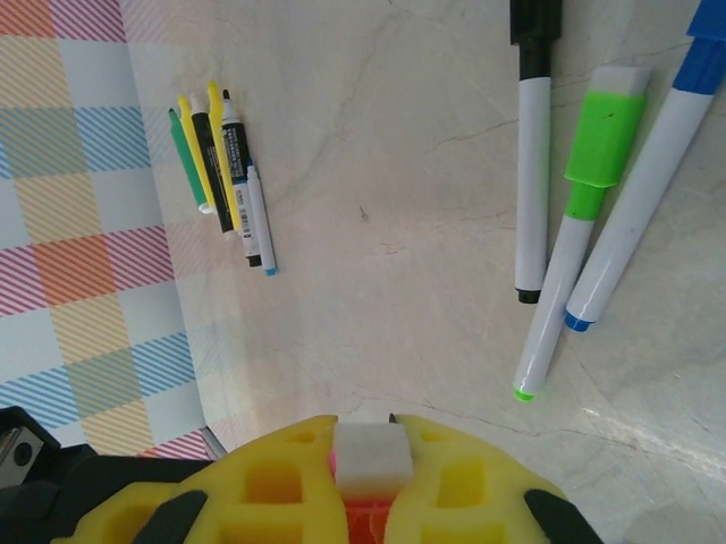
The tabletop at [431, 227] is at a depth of 19.6 cm.
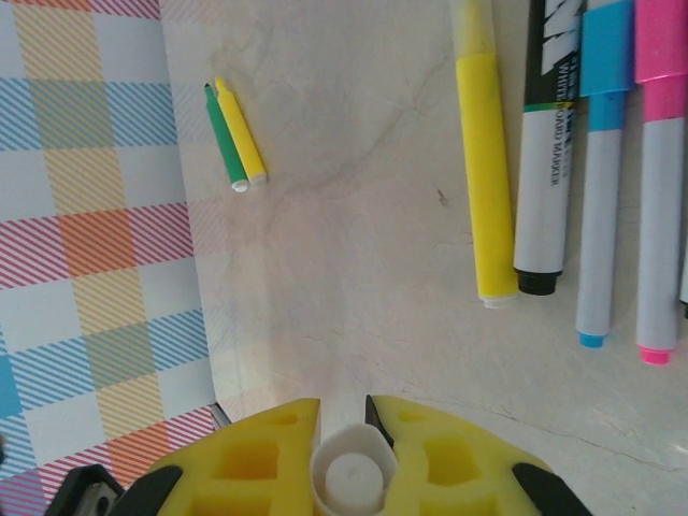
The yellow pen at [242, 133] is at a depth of 36.4 cm.
